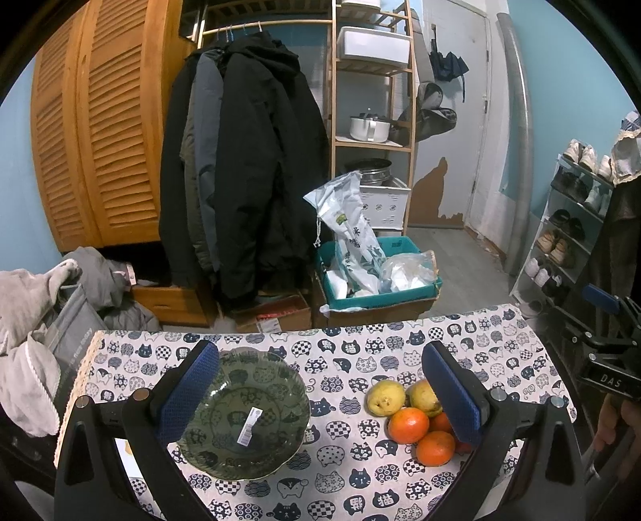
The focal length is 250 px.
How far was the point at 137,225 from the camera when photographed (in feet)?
2.14

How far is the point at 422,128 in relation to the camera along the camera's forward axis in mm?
766

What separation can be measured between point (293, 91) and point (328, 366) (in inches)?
32.44

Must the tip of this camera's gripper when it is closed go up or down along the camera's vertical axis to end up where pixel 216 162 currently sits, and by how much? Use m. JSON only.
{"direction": "up", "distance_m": 0.293}

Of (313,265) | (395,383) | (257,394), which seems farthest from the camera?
(313,265)

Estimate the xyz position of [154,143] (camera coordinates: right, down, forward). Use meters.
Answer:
(-0.467, -0.361, 0.512)

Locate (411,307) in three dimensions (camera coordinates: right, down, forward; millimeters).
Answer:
(280, 113, 700)

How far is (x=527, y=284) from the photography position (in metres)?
1.05

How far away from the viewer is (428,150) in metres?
1.46

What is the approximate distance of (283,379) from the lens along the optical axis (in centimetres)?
40.3

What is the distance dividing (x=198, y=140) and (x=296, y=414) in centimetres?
62.9

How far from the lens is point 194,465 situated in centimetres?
24.3

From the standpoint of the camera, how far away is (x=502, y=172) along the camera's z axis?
1.33m

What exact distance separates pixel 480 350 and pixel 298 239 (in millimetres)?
571

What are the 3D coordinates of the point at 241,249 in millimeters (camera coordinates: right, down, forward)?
(-200, -55, 615)

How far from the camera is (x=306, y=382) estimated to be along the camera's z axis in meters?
0.41

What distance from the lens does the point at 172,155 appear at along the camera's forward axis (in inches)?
20.21

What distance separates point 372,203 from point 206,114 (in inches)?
23.73

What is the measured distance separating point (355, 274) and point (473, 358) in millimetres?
395

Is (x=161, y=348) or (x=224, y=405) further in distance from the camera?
(x=161, y=348)

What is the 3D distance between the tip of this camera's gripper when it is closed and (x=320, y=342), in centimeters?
35.6

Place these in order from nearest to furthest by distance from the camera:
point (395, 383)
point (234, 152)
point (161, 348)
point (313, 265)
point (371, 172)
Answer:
point (395, 383), point (161, 348), point (234, 152), point (313, 265), point (371, 172)

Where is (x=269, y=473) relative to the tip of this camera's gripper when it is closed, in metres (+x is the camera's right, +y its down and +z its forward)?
(-0.067, 0.242, 0.114)

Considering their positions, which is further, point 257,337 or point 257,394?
point 257,337

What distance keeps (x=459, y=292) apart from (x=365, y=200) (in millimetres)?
804

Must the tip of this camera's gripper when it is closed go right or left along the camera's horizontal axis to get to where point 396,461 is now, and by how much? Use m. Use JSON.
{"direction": "right", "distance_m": 0.124}

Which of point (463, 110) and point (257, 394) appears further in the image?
point (463, 110)
